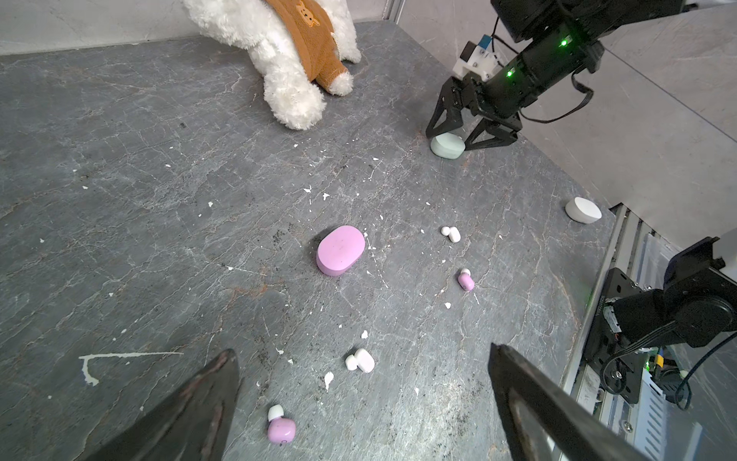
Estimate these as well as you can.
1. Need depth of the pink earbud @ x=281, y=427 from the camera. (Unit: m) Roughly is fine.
0.21 m
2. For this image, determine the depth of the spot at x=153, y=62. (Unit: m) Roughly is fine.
0.37 m
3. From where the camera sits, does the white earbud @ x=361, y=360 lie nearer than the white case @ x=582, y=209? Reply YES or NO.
YES
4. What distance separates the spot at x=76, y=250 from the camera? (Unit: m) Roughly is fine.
0.23 m
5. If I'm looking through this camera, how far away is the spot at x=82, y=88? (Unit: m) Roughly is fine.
0.32 m
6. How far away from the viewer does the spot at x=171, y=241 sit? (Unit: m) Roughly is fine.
0.26 m
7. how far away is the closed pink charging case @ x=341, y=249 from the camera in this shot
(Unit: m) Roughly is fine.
0.29 m
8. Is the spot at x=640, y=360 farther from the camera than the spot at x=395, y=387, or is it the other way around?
The spot at x=640, y=360
